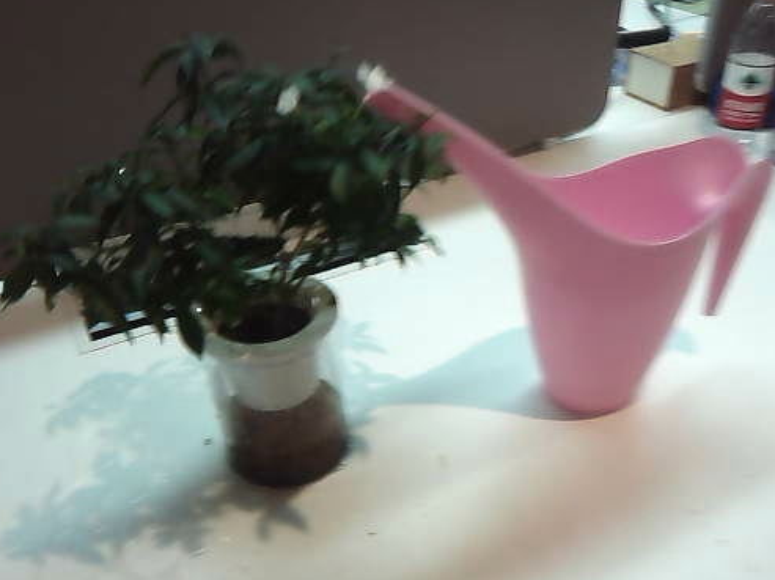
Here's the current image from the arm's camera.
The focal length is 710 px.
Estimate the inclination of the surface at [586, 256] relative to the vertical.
11 deg
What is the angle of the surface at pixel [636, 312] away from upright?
11 deg
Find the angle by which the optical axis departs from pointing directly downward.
56 deg
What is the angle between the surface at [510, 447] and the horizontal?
0 deg
